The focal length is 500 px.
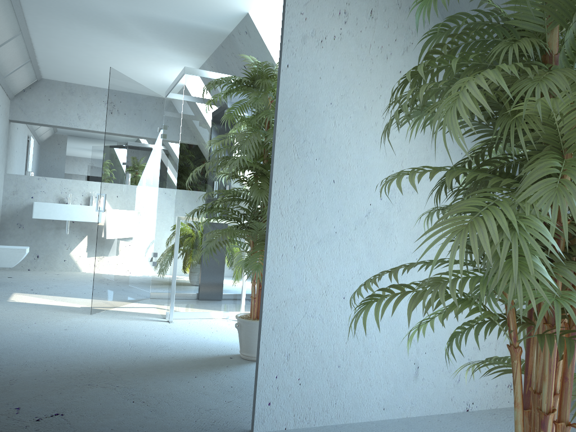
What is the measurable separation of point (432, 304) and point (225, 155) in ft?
3.90

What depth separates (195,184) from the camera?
6.48 feet

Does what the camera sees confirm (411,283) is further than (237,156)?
No

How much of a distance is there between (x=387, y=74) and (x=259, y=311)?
1.22 metres

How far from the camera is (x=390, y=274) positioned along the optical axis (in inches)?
53.7

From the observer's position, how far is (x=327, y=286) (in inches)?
86.3

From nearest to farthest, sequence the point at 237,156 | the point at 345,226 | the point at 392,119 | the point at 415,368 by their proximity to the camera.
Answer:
the point at 392,119
the point at 237,156
the point at 345,226
the point at 415,368

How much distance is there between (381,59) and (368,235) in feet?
2.65

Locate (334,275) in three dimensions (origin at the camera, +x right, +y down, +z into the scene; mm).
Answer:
(208, 265, 2206)

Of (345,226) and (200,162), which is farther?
(345,226)

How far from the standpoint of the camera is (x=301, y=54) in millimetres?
2123

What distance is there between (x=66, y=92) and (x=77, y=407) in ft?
3.75

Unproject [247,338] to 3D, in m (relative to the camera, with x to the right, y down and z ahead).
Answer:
(-0.17, 0.51, 2.07)

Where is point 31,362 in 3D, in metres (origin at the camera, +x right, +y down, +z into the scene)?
(-0.91, 0.52, 1.76)

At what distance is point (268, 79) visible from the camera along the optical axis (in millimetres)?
2085

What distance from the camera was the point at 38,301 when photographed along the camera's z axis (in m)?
1.77

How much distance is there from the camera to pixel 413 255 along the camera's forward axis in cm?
237

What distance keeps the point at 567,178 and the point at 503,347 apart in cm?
168

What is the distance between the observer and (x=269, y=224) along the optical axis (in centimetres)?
208

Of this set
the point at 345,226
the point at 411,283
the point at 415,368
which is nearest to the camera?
the point at 411,283

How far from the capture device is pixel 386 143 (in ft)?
7.53

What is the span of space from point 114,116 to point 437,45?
117 centimetres

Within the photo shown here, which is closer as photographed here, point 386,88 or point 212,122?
point 212,122
